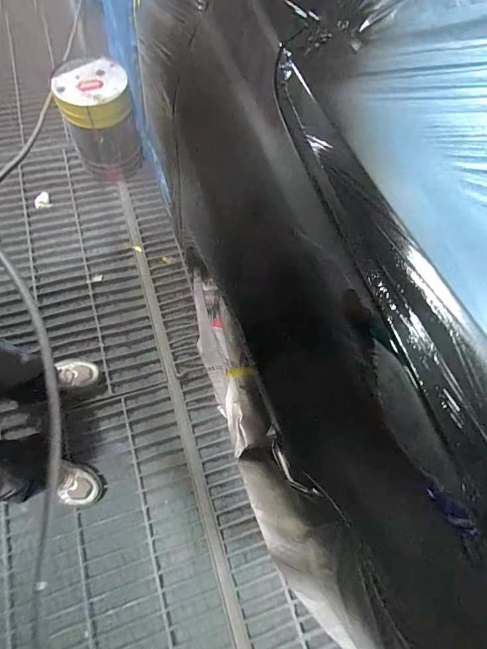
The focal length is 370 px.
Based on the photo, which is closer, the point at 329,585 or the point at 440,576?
the point at 440,576

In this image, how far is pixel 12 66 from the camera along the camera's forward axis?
1.551m

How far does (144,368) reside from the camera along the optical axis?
1.254m

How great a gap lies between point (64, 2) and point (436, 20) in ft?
7.302

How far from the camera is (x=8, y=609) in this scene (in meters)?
0.929

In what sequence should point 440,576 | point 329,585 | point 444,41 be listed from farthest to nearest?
1. point 329,585
2. point 444,41
3. point 440,576

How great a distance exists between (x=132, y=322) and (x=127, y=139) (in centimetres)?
66.2

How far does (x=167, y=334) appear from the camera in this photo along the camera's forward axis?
4.306 feet

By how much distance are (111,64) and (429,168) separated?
1.259 m

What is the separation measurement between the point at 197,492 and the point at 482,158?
1048mm

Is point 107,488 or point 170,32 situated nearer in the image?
point 170,32

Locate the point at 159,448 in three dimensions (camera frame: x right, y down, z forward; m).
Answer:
(-0.262, 0.386, 1.156)

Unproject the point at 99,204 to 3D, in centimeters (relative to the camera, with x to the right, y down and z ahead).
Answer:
(-57.0, -47.7, 146.9)

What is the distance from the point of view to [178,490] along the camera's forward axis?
1102 millimetres

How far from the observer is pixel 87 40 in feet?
6.509

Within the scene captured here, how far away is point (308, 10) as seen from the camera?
485 millimetres

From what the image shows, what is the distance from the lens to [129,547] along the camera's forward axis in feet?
3.333

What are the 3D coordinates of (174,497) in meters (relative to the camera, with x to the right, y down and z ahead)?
(-0.204, 0.509, 1.090)

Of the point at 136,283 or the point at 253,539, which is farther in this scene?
the point at 136,283

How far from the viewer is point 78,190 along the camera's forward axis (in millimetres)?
1471

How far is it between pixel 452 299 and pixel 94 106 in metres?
1.274

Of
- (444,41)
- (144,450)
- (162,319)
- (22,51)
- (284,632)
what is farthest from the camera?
(22,51)

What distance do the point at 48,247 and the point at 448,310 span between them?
1383 millimetres
